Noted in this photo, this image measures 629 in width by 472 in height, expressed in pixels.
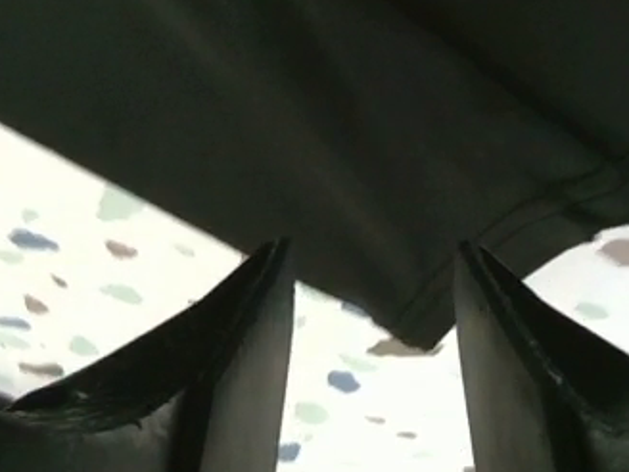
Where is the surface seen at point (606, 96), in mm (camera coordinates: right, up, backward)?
(67, 32, -166)

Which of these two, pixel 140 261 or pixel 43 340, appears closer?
pixel 140 261

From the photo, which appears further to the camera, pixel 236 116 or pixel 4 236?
pixel 4 236

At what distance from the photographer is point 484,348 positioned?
111mm

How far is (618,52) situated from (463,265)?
0.062m

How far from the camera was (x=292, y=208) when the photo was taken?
21.3 centimetres

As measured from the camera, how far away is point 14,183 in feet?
0.749

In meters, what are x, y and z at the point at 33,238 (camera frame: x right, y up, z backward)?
(-0.089, 0.000, -0.248)

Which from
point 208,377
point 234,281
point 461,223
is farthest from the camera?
point 461,223

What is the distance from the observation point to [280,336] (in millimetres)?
131

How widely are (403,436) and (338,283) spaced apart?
10.8 centimetres

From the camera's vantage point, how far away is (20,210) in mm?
238

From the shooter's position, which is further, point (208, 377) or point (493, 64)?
point (493, 64)

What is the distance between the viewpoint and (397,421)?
305mm

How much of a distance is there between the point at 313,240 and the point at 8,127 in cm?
8.9

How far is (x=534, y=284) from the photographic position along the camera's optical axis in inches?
8.83

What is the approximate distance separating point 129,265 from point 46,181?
41mm

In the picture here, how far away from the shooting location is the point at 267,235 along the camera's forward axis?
22.5 cm

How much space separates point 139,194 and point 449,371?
125 mm

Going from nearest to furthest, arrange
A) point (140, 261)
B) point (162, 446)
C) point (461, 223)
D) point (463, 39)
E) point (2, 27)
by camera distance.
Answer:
point (162, 446) → point (463, 39) → point (2, 27) → point (461, 223) → point (140, 261)

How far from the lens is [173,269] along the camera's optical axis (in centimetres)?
24.9

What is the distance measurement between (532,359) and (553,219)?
0.387 feet

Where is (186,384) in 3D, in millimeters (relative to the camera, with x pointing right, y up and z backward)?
(-13, -16, -83)
